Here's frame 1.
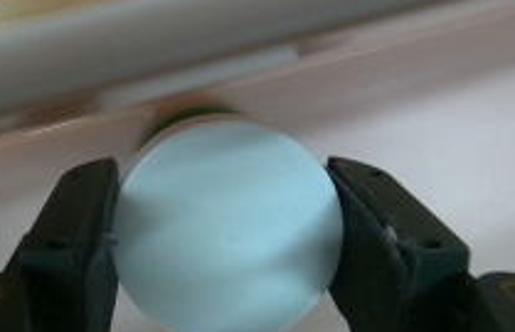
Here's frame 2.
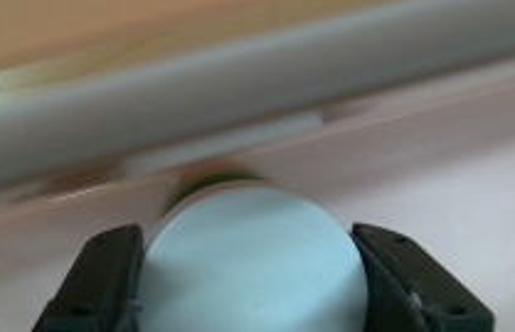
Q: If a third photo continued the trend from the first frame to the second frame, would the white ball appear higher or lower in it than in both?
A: lower
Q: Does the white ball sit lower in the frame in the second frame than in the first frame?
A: yes
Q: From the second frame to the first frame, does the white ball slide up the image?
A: yes
